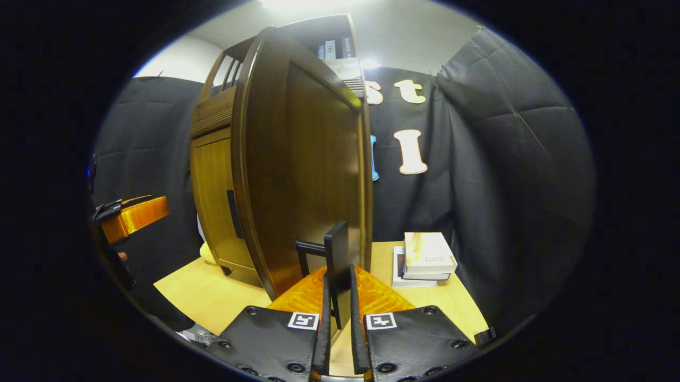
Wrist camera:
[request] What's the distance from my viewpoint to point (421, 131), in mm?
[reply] about 916 millimetres
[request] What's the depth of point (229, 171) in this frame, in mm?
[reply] about 388 millimetres
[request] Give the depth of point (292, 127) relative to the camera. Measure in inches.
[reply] about 5 inches
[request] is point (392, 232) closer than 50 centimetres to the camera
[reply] no
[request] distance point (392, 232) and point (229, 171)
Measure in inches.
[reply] about 38 inches
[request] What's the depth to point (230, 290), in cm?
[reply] about 43 centimetres
